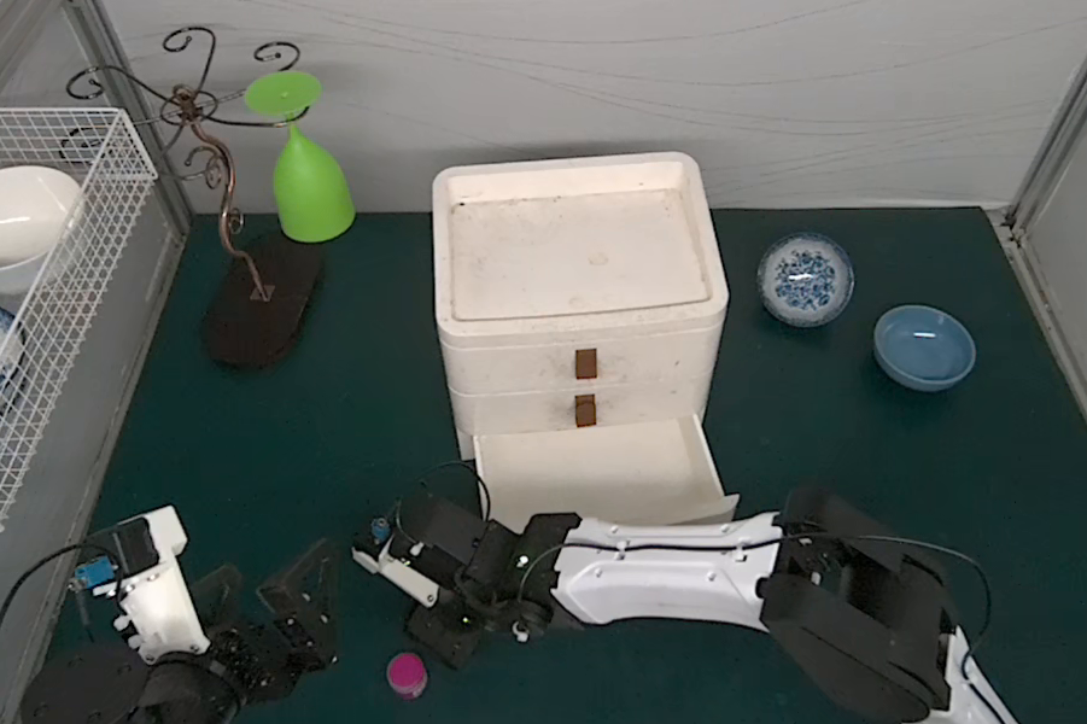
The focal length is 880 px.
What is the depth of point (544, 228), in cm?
89.8
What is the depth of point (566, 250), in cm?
87.9
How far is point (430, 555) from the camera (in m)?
0.684
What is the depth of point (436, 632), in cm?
77.6
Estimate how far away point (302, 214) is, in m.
0.960
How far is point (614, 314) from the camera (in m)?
0.810
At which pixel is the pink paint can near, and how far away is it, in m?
(407, 673), 0.819 m
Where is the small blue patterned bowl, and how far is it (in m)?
(807, 280), 1.140 m
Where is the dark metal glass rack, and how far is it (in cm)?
(247, 322), 110.1 cm
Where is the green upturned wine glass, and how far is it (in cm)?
(311, 200), 94.5 cm
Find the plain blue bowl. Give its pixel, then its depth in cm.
(928, 348), 107.6 cm
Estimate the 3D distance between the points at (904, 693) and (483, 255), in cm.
53.4
